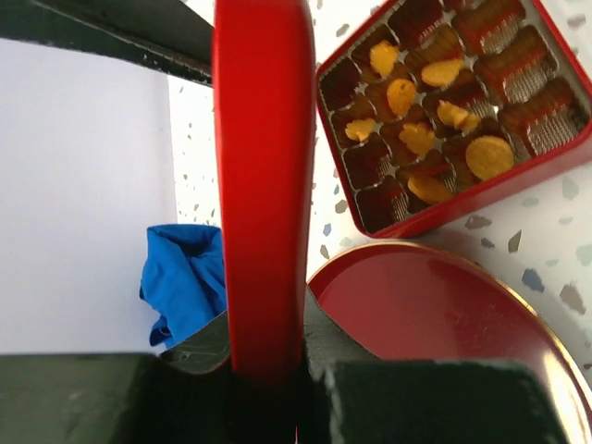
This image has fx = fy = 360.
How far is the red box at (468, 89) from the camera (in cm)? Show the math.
Physical size ≈ 18.8 cm
Endpoints: (331, 147), (568, 48)
Size in the image = √((568 - 331)² + (147 - 48)²) = 257 px
Depth = focal length · physical size / size in the image = 360 · 18.8 / 257 = 26.3 cm
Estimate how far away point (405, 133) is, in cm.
31.0
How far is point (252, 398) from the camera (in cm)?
6.5
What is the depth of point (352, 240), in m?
0.39
